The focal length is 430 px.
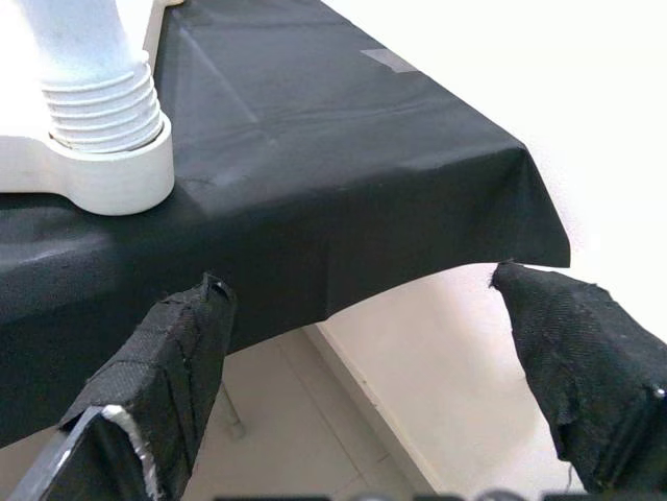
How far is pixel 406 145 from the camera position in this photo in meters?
0.347

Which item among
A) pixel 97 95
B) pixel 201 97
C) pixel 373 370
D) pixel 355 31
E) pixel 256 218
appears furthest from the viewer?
pixel 373 370

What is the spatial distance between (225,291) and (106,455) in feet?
0.142

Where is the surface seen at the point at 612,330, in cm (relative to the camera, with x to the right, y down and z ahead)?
(4.6, 1.3, 7.0)

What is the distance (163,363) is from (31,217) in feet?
0.689

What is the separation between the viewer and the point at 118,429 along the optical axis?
0.200 feet

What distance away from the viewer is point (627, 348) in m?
0.066

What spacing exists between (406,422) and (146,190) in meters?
0.672

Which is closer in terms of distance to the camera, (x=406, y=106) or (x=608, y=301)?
(x=608, y=301)

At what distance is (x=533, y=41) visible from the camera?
0.361 metres

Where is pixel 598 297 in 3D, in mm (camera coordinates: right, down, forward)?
(49, 9, 78)

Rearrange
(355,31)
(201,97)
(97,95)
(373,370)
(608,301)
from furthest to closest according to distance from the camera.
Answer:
(373,370), (355,31), (201,97), (97,95), (608,301)

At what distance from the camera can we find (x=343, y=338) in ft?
2.772

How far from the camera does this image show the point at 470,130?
38.1 centimetres

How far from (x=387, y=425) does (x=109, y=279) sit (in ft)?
2.240

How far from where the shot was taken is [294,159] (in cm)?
30.8

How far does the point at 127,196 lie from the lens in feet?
0.755

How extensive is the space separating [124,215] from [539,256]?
0.353 meters

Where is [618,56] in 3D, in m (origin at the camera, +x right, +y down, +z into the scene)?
(0.213, -0.146, 0.316)

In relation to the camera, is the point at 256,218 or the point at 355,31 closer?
the point at 256,218

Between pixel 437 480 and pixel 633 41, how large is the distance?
27.79 inches

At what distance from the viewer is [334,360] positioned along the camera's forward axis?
0.881 m

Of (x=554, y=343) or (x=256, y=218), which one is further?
(x=256, y=218)
